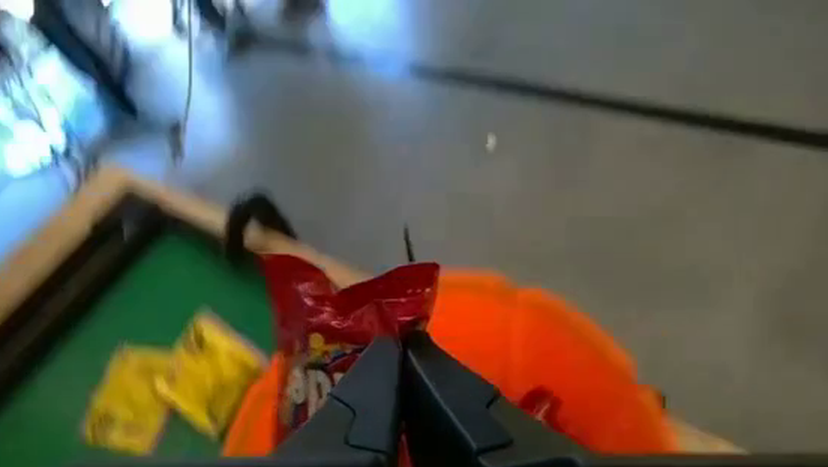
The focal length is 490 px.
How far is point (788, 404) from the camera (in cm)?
100.2
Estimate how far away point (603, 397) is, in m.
0.21
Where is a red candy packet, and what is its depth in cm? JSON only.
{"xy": [330, 317], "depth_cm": 12.7}
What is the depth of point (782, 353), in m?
1.06
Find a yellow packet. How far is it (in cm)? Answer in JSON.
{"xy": [125, 421], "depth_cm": 39.2}
